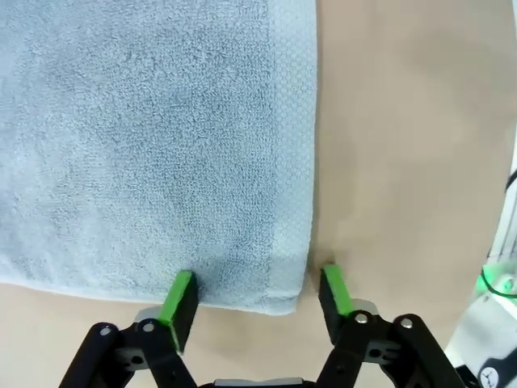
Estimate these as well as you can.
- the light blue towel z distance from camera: 121 mm
